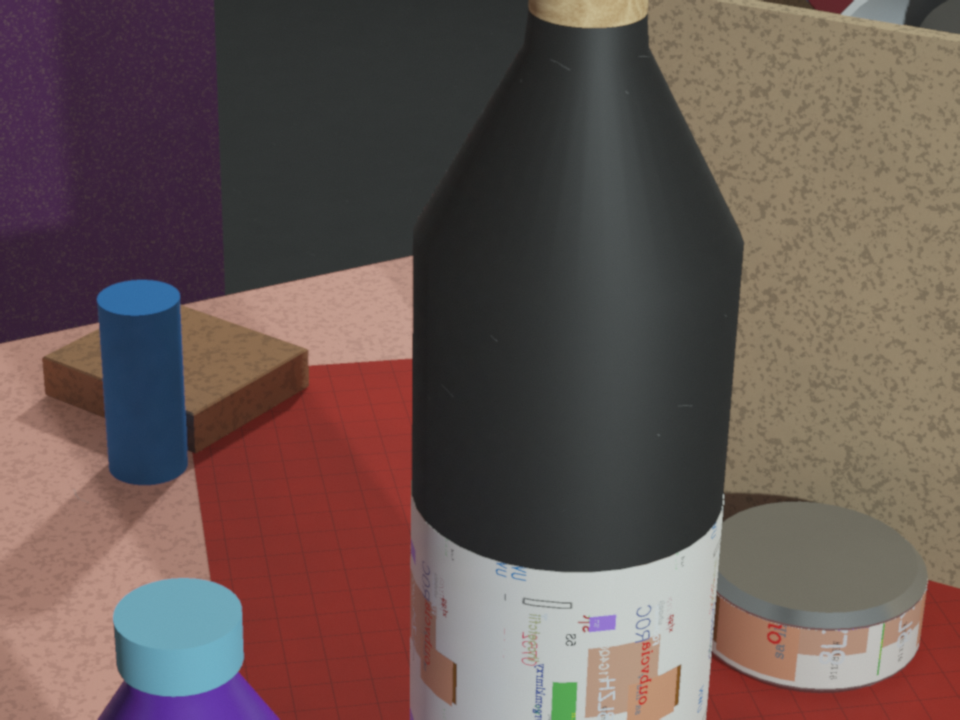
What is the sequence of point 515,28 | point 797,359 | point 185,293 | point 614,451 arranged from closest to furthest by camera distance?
1. point 614,451
2. point 797,359
3. point 185,293
4. point 515,28

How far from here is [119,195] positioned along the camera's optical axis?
6.926ft

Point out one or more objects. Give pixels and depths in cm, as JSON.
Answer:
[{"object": "cylinder", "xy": [143, 381], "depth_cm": 88.7}]

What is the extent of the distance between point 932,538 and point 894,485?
2.6cm

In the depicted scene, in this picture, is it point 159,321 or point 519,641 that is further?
point 159,321

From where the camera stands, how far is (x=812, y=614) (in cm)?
77.0

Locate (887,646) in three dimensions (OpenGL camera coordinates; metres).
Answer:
(0.147, -0.104, -0.780)

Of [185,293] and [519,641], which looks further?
[185,293]

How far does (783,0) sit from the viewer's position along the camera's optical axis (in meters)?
1.049

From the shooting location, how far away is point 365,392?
98.6cm

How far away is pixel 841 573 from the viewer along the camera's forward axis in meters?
0.793

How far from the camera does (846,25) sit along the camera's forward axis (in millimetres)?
778

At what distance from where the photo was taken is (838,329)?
0.829 m

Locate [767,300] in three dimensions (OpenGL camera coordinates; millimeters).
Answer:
(112, 23, -838)

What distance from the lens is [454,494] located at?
0.574m

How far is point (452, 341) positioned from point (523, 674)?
97mm

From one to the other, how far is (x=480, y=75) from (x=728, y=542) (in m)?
3.066

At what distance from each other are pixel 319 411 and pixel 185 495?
9.0cm
